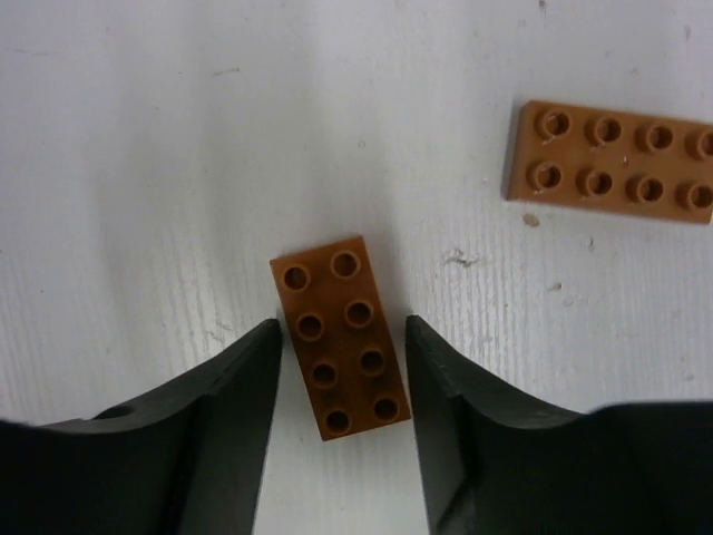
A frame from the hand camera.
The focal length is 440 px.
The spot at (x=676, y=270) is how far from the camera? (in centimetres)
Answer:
about 14.8 centimetres
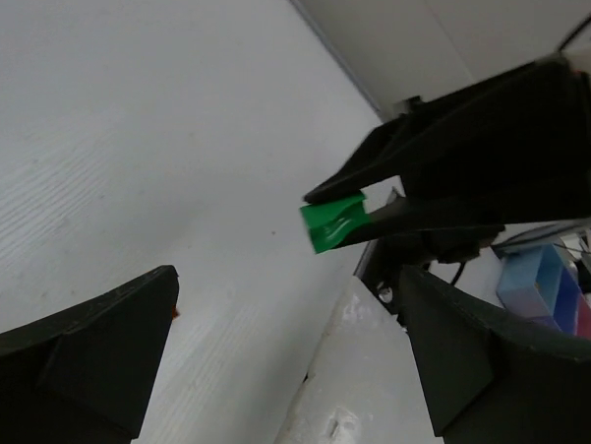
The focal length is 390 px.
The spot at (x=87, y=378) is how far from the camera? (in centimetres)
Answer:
about 8.7 centimetres
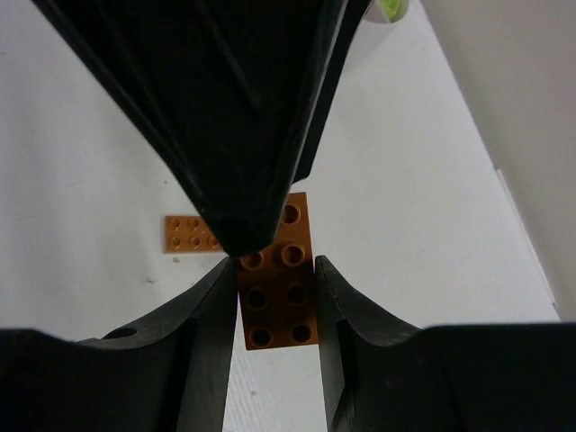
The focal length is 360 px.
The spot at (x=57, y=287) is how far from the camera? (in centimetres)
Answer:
about 25.9 centimetres
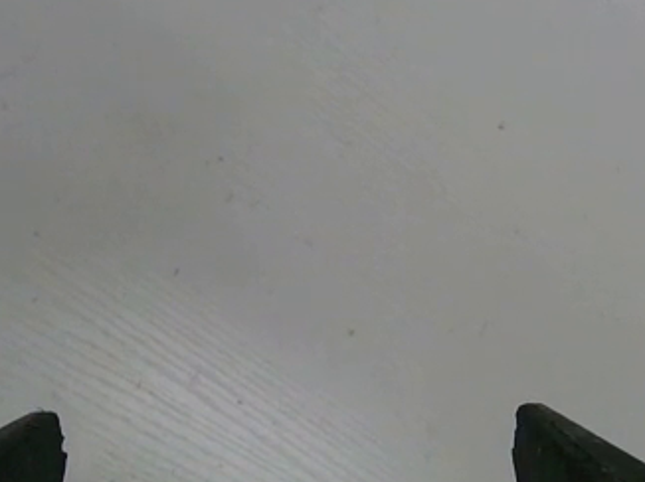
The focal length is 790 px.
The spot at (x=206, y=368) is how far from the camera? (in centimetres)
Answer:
about 33.7 centimetres
